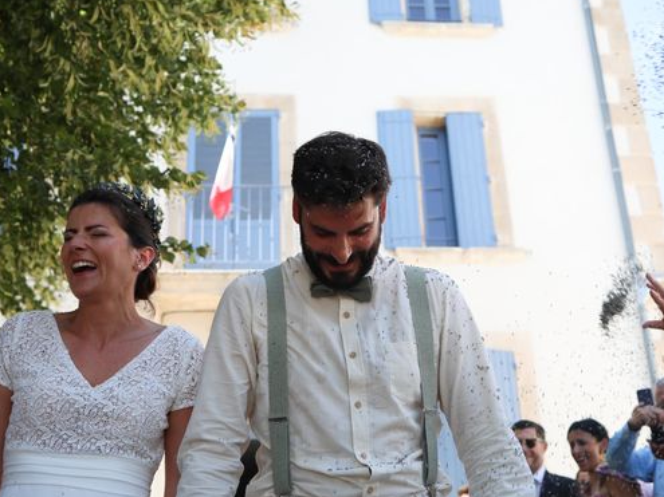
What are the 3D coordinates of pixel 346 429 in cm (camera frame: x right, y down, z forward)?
(4, 43, 225)

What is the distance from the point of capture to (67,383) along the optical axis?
112 inches

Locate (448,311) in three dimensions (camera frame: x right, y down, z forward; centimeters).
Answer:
(30, 16, 243)

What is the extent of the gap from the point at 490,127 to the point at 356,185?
10.0 metres

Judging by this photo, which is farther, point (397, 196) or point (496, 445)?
point (397, 196)

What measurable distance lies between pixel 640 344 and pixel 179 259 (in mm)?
5421

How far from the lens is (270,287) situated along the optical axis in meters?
2.43

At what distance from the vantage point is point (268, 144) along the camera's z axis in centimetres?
1184

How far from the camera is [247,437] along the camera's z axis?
7.67 feet

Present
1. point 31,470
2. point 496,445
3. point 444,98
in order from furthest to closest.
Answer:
point 444,98 > point 31,470 > point 496,445

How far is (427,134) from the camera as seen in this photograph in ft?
40.5

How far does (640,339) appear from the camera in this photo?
35.2 feet

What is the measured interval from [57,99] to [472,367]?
4.44 meters

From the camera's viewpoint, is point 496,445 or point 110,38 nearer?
point 496,445

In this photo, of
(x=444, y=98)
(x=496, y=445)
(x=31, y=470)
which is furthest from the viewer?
(x=444, y=98)

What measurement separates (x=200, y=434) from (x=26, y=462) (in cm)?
73

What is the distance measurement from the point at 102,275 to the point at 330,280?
97cm

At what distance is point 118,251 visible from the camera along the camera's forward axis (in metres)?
3.08

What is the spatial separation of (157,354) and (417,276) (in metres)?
0.96

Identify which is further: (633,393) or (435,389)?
(633,393)

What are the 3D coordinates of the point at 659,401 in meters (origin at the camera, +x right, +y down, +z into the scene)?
(1.86, 0.87, 5.36)

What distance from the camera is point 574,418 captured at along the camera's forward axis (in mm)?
10175

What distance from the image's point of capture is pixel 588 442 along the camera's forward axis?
5802 millimetres
